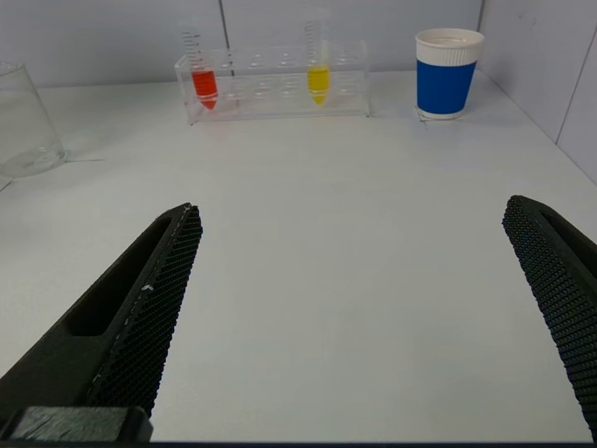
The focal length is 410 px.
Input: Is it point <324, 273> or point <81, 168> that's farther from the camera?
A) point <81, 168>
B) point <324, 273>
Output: A
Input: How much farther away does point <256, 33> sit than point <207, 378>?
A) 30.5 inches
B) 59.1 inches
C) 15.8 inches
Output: C
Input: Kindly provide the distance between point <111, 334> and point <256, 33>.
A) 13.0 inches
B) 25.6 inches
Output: B
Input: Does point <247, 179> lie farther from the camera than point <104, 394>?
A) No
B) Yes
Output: B
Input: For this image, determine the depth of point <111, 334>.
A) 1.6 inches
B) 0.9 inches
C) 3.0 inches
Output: C
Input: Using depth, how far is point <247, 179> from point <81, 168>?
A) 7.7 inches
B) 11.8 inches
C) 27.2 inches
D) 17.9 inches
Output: A
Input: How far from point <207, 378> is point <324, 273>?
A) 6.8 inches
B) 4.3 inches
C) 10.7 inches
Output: B
